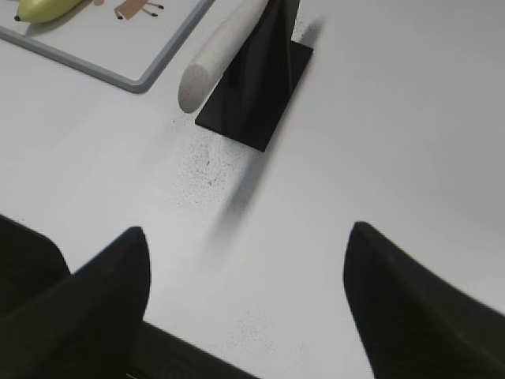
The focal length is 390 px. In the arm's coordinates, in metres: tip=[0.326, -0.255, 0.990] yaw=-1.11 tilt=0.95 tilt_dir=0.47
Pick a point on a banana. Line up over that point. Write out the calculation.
Banana: at (32, 11)
Spot straight below the gripper: (250, 343)
Gap right in the picture ≈ -0.221 m
Gap up in the picture ≈ 0.314 m
Picture right, in the arm's axes = (cos(yaw), sin(yaw)) = (cos(-1.11), sin(-1.11)) = (0.445, -0.896)
Picture up, in the arm's axes = (-sin(yaw), cos(yaw)) = (0.896, 0.445)
Move = gap right × picture right + gap up × picture up = -0.221 × (0.445, -0.896) + 0.314 × (0.896, 0.445) = (0.183, 0.338) m
Goal = tip + move = (0.326, -0.255) + (0.183, 0.338) = (0.509, 0.083) m
Length of the move = √(0.183² + 0.338²) = 0.384 m
Lined up before moving (within 0.02 m)? 0.384 ≥ 0.02, so no
